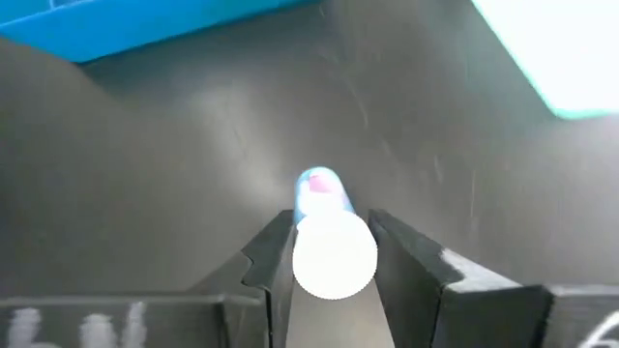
(1) Identify the one closer to the camera: the surface at (x=324, y=287) or the surface at (x=117, y=227). Answer in a sentence.
Solution: Between the surface at (x=324, y=287) and the surface at (x=117, y=227), the one more in the foreground is the surface at (x=324, y=287).
(2) Quick one: depth of the surface at (x=473, y=235)? Answer in a sentence.
Solution: The surface at (x=473, y=235) sits 239 millimeters from the camera.
(3) Where along the depth axis is the surface at (x=107, y=221), counting from the camera? Answer in a sentence.
Solution: The surface at (x=107, y=221) lies at roughly 258 millimeters from the camera.
(4) how far the surface at (x=428, y=215) from the surface at (x=312, y=133)
Answer in a sentence.
Solution: A string stretched from the surface at (x=428, y=215) to the surface at (x=312, y=133) would measure 112 millimeters.
